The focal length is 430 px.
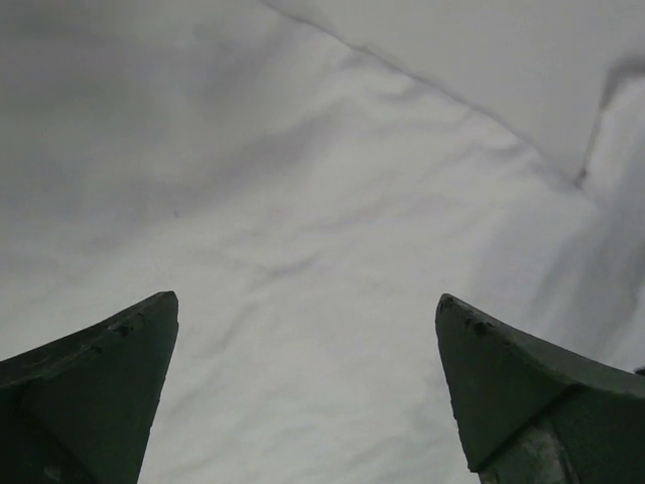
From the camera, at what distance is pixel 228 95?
18.7 cm

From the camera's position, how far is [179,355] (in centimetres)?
21.9

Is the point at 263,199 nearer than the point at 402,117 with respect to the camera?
Yes

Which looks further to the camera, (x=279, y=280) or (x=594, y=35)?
(x=594, y=35)

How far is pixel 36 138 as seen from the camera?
159 mm

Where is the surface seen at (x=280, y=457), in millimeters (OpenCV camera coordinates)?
(-28, 141, 281)

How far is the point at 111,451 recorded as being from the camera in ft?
0.326

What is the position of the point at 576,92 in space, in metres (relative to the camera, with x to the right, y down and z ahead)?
(0.171, -0.101, 0.296)

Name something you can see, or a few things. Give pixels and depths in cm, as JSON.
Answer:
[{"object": "shared white shirt", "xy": [282, 252], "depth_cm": 22.7}]

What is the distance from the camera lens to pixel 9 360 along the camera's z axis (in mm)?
86

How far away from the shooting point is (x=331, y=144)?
0.219 meters

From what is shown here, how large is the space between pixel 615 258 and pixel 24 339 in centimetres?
45.3

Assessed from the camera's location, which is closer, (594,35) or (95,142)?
(95,142)

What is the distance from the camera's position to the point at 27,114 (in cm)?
15.5

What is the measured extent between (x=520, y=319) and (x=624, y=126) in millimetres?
167

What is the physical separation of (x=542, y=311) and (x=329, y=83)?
280 millimetres

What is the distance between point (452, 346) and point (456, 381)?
10 mm

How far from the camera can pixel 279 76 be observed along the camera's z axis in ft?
0.640
